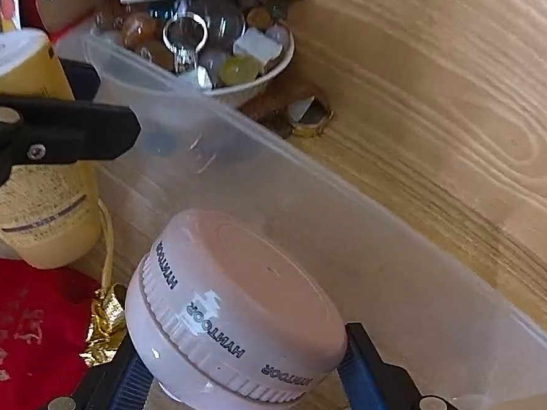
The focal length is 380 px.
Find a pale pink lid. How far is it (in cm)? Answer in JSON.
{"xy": [220, 302], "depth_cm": 7.9}
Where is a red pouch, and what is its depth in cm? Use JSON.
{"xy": [18, 358], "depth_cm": 12.1}
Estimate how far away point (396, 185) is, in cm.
21.9
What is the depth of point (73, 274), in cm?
15.2
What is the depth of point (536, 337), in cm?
10.0
